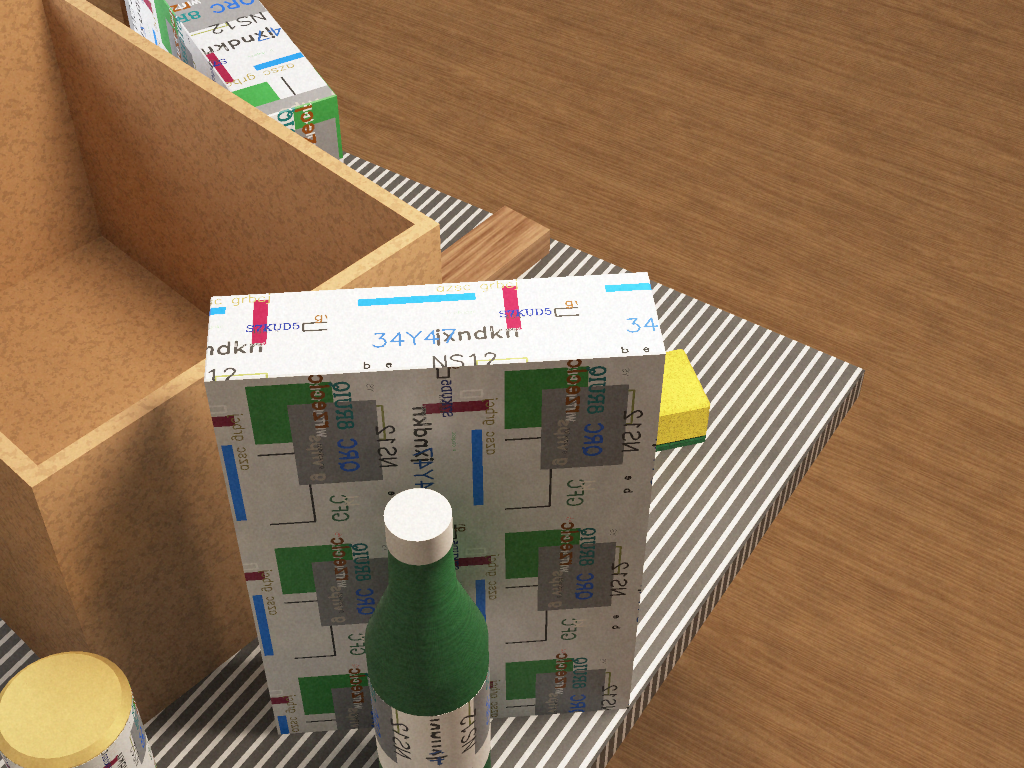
### please estimate depth for the block at pixel <496, 249>
In inches, please. Roughly is fine.
About 43 inches.

### quick q: the bottle at pixel <427, 646> under 70 inches from the cam? Answer yes or no.
Yes.

### Seen from the camera, which is farther off, the box at pixel <466, 427> or the spot at pixel <644, 595>?
The spot at pixel <644, 595>.

### Quick one: depth of the spot at pixel <191, 320> in inches? Roughly is fine.
About 42 inches.

### I'd like the distance from the camera to the spot at pixel <293, 20>. In inches, please. Roughly is fine.
About 116 inches.

### In terms of distance to the camera, which is greater: the spot at pixel <146, 467> or the spot at pixel <582, 153>?
The spot at pixel <582, 153>.

### Distance of the spot at pixel <378, 332> from the lens in inches? Roughly is fine.
About 26 inches.

### The block at pixel <496, 249> to the box at pixel <466, 427>, how far in inches? Roughly is fine.
About 17 inches.

